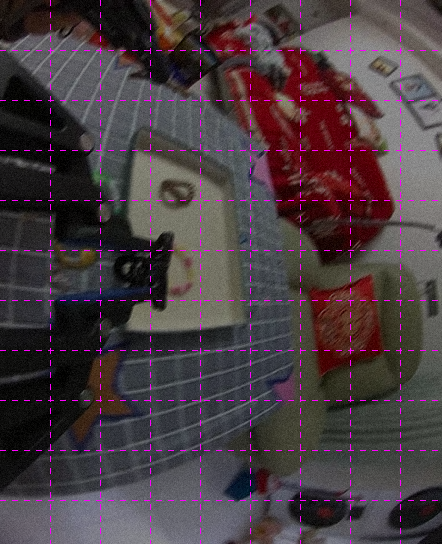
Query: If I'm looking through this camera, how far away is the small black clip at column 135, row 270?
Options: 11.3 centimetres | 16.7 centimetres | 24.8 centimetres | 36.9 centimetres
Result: 11.3 centimetres
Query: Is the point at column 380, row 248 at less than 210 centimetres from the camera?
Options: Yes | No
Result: Yes
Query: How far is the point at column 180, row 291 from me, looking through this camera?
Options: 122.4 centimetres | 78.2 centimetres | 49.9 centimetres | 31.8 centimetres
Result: 31.8 centimetres
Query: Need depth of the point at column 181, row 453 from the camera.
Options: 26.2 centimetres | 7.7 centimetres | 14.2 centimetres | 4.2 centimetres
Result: 26.2 centimetres
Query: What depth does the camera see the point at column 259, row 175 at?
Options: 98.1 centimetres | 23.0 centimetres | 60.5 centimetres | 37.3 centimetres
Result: 60.5 centimetres
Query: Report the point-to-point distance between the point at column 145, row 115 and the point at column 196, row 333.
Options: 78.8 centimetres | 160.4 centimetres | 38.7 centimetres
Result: 38.7 centimetres
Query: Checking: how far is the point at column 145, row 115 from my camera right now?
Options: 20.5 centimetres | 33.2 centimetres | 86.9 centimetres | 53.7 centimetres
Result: 33.2 centimetres
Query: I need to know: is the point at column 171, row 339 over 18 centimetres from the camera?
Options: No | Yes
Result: Yes
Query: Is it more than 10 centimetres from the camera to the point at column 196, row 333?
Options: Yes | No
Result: Yes
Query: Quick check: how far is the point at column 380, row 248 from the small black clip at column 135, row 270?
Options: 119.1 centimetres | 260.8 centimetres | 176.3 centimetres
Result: 176.3 centimetres
